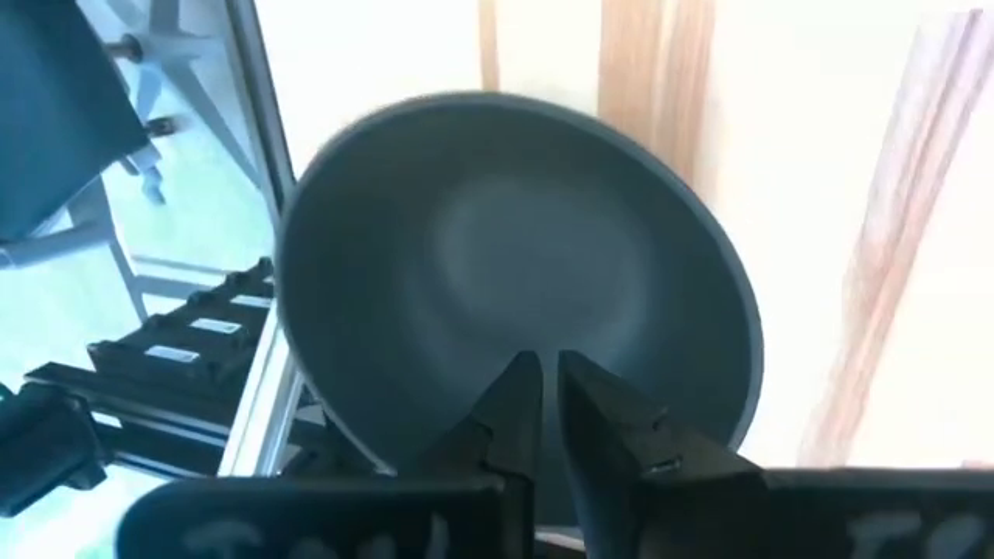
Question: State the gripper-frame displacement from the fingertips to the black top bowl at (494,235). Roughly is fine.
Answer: 12 millimeters left, 6 millimeters up, 89 millimeters forward

